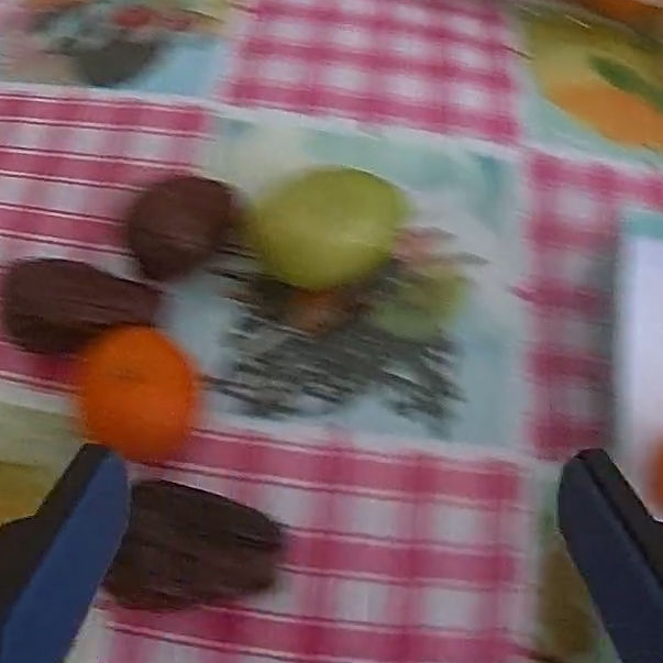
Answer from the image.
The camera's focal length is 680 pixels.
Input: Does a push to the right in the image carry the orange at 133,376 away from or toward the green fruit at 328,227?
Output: toward
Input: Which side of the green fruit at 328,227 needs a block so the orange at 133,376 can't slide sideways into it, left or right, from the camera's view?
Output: left
